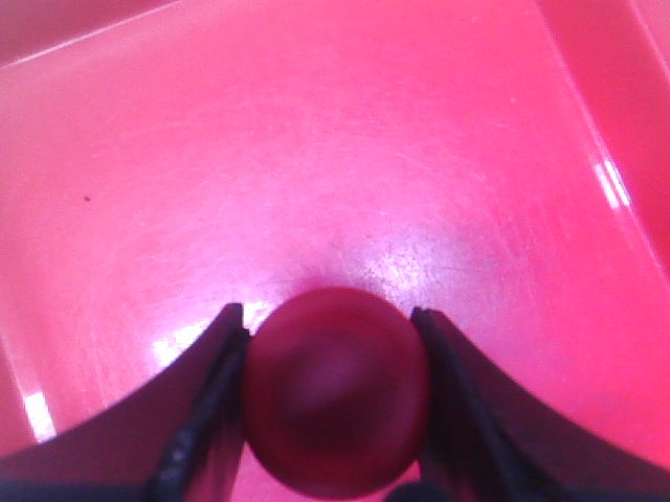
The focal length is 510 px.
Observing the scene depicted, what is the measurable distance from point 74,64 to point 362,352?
158 mm

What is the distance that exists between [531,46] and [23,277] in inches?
7.68

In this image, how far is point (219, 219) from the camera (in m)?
0.177

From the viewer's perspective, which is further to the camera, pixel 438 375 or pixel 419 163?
pixel 419 163

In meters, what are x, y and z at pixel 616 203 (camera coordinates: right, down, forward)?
(0.096, -0.008, 0.178)

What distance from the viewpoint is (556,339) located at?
171 mm

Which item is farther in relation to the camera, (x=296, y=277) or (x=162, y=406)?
(x=296, y=277)

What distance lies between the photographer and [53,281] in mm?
174

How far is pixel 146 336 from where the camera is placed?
0.171 meters

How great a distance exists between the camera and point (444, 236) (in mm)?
177

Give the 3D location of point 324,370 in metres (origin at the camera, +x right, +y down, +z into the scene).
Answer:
(-0.002, 0.026, 0.095)

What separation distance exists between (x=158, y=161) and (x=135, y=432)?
12.8 centimetres

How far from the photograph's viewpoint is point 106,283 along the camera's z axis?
17.4cm

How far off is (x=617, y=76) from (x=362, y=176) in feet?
0.293

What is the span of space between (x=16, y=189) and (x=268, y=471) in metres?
0.140

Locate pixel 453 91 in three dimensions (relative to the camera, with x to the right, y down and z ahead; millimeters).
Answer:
(42, -49, 186)

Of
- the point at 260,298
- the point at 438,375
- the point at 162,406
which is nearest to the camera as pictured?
the point at 162,406

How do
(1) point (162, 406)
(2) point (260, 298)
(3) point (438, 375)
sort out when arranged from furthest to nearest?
(2) point (260, 298) → (3) point (438, 375) → (1) point (162, 406)

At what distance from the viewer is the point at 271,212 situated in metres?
0.178

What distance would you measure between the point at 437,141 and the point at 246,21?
0.272ft

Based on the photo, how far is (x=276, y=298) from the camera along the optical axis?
0.173 metres

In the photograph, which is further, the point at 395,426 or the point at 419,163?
the point at 419,163

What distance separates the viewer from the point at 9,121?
183 millimetres
